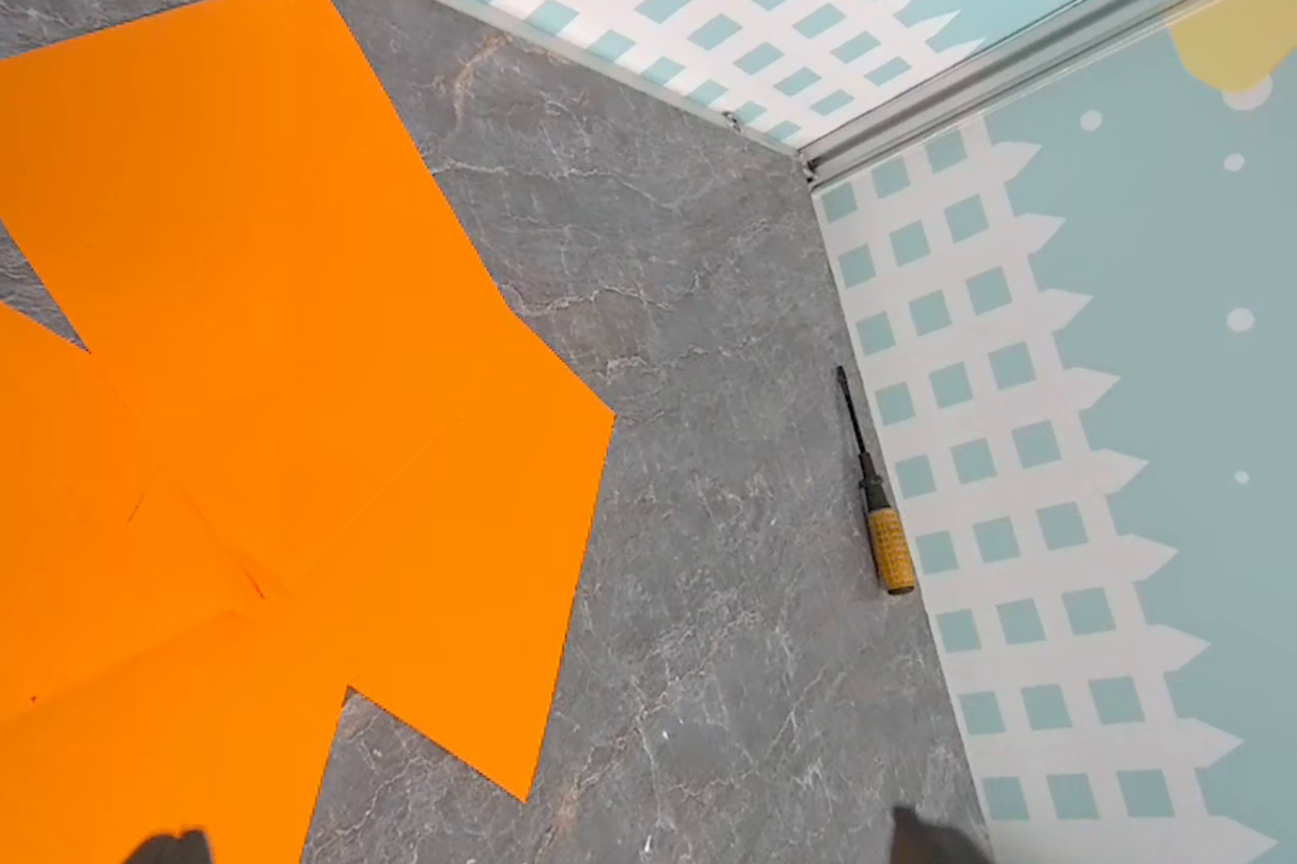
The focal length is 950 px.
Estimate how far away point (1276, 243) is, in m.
0.652
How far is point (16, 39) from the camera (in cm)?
32.4
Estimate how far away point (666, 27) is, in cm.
64.8
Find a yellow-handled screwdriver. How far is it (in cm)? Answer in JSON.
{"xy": [878, 502], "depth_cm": 68.7}
